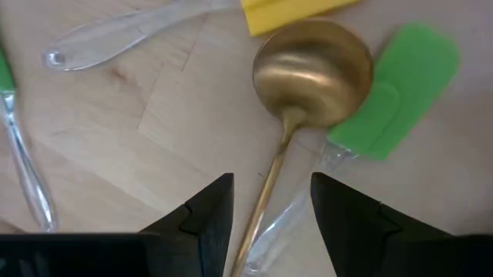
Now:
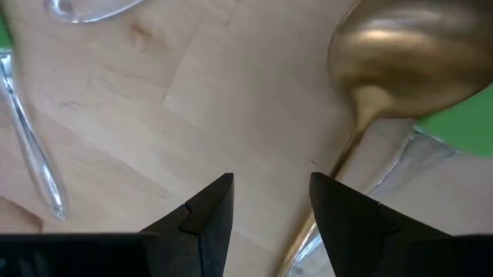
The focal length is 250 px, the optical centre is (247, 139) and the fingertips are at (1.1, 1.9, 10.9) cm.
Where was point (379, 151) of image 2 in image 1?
[303, 160]
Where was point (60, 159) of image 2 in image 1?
[52, 181]
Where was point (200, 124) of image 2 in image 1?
[167, 145]
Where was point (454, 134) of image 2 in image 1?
[354, 140]
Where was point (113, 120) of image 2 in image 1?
[97, 145]
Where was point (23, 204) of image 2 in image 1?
[17, 223]
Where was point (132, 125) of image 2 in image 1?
[113, 149]
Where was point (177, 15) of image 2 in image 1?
[145, 63]
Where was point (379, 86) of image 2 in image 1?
[297, 106]
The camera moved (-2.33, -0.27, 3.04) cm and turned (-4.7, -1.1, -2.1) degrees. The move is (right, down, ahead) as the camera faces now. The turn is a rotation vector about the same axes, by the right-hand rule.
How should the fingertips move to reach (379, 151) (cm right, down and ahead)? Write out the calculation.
In image 1: (303, 160)
Lens distortion: small
Corrected for the turn = (303, 160) rotated by (4.7, 1.1, 2.1) degrees = (307, 142)
Disparity in x = 307 - 379 = -72 px
Pixels from centre = 307 - 247 = 60 px
Depth = (focal length * move right - pixels from centre * move ahead) / disparity = (250 * (-2.33) - 60 * 3.04) / (-72) = (-582.5 - 182.4) / (-72) = -764.9 / (-72) = 10.6 cm
Right of the camera = (x - centre x) * depth / focal length = (379 - 247) * 10.6 / 250 = 5.6 cm
Down from the camera = (y - centre y) * depth / focal length = (151 - 139) * 10.6 / 250 = 0.5 cm
Offset = (right, down, depth) - fingertips = (5.6, 0.5, 10.6) - (1.1, 1.9, 10.9) = (4.5, -1.4, -0.3) cm
Between the fingers? maybe
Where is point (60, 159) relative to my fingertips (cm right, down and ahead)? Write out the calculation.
In image 1: (52, 181)
Lens distortion: small
Corrected for the turn = (52, 181) rotated by (4.7, 1.1, 2.1) degrees = (60, 153)
Disparity in y = 153 - 159 = -6 px, too small to triangulate
Depth: about 16.5 cm
Right of the camera: about -12.5 cm
Down from the camera: about 1.4 cm
Offset = (right, down, depth) - fingertips = (-12.5, 1.4, 16.5) - (1.1, 1.9, 10.9) = (-13.6, -0.5, 5.6) cm
Between the fingers? no
